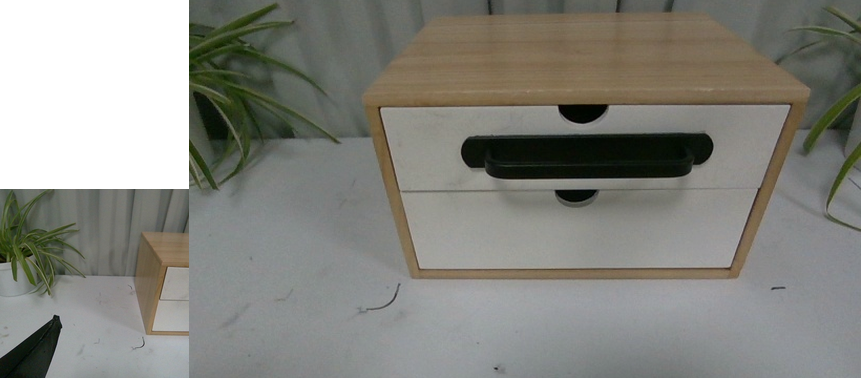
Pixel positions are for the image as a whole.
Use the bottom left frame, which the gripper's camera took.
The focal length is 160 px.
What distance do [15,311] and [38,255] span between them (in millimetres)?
185

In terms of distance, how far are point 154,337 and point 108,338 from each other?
12.0 centimetres

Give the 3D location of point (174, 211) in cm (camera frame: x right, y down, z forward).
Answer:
(27.1, -24.5, 52.5)

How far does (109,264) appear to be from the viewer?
2.212 feet

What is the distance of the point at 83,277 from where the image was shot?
699mm

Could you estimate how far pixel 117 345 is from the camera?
39.1cm

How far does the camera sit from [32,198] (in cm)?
56.0

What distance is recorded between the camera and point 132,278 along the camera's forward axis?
684mm

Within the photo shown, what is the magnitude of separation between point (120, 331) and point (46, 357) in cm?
36.7

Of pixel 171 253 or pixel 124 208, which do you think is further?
pixel 124 208

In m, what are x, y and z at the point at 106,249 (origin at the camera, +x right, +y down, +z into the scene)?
(0.050, -0.132, 0.636)

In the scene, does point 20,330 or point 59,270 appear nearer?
point 20,330

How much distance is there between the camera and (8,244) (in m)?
0.545

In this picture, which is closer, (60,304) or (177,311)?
(177,311)

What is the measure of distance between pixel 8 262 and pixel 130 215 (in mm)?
427

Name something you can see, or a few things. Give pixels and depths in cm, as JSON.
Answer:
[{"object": "drawer", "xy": [179, 283], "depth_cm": 32.2}, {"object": "potted plant", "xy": [3, 277], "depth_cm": 52.1}]

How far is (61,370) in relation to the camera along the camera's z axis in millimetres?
342

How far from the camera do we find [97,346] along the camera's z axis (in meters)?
0.390
